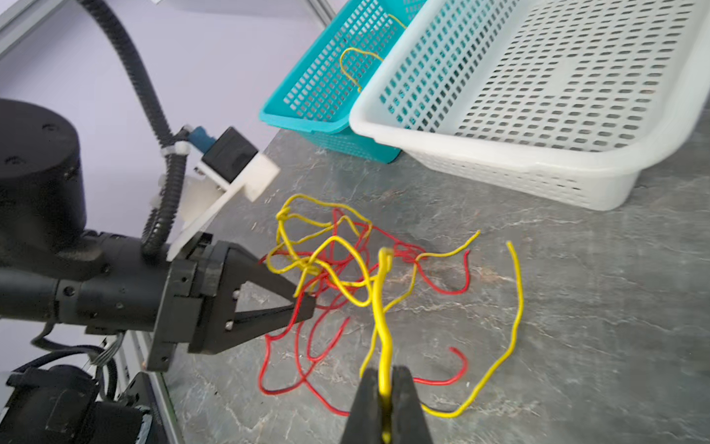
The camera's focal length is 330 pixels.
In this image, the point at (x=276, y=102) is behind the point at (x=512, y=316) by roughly 28.4 centimeters.
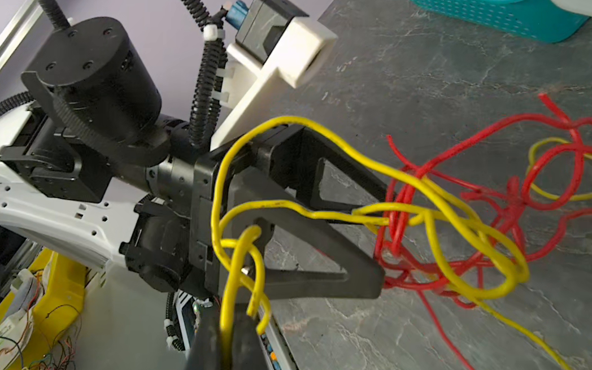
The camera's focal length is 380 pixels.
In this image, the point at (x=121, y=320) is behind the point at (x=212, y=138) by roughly 41.2 centimeters.
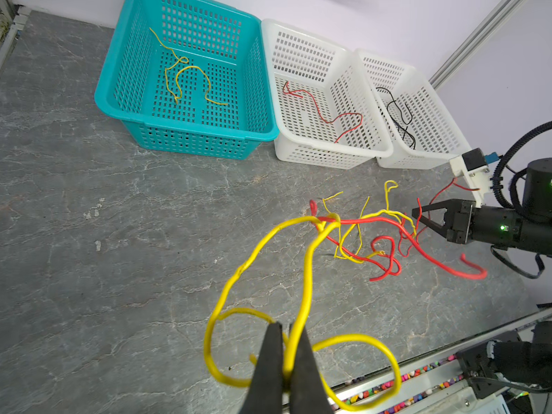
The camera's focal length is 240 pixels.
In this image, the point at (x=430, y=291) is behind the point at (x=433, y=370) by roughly 7.1 centimeters.
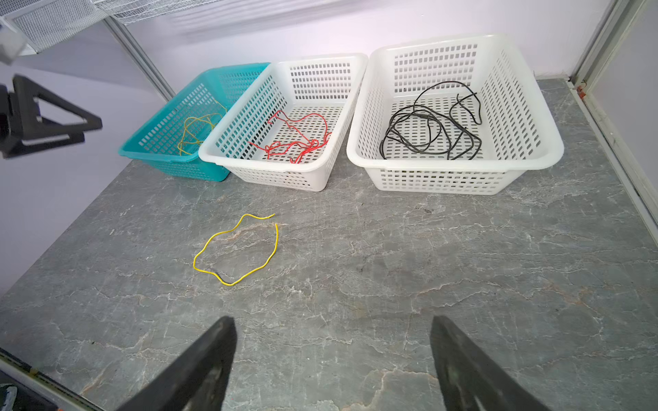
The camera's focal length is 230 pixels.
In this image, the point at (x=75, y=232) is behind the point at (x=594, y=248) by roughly 26.3 centimeters.
